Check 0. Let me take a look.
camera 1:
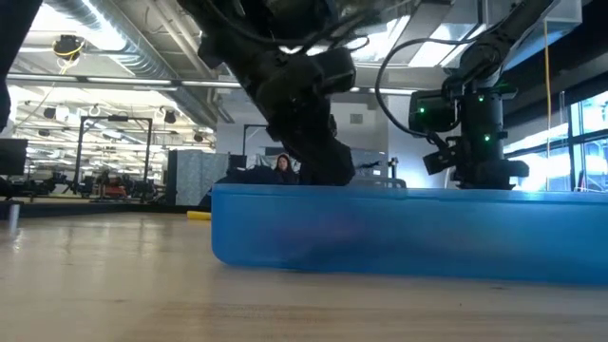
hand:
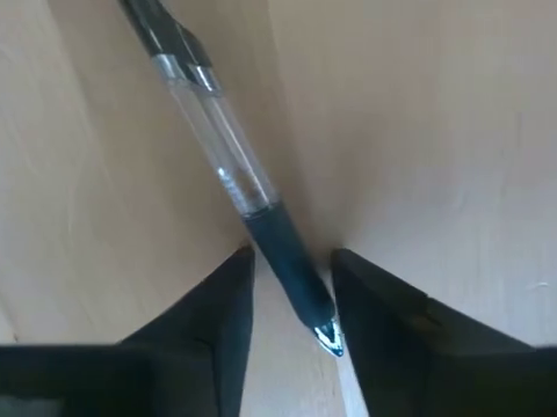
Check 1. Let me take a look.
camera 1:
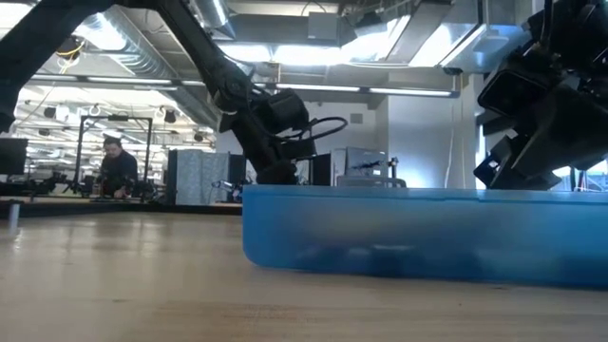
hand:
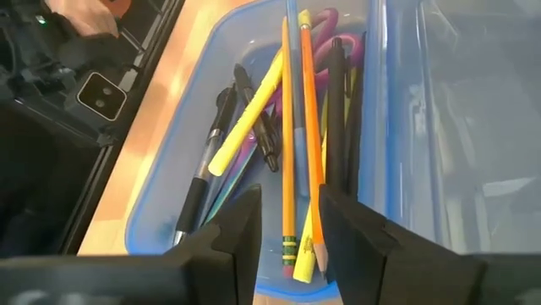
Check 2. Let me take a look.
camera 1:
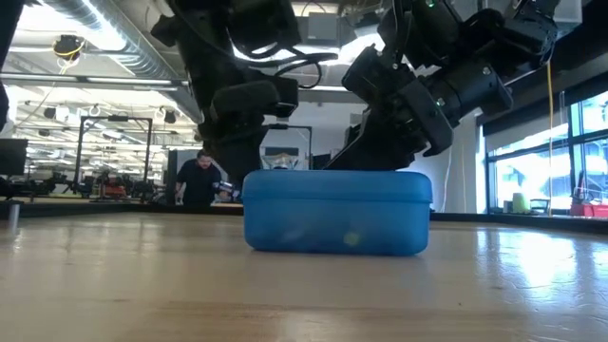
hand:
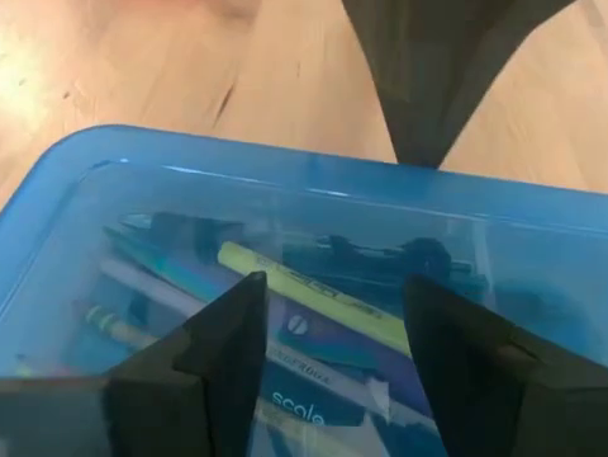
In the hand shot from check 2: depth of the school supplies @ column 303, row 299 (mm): 147
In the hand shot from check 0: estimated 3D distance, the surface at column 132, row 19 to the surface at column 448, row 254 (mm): 92
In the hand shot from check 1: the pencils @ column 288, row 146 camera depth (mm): 157
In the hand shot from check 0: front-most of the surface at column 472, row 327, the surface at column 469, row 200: surface at column 472, row 327
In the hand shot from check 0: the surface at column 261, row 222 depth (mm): 87
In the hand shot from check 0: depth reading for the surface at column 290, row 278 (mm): 92
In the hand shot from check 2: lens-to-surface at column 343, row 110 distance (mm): 217
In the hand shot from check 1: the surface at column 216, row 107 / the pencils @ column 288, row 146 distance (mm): 112
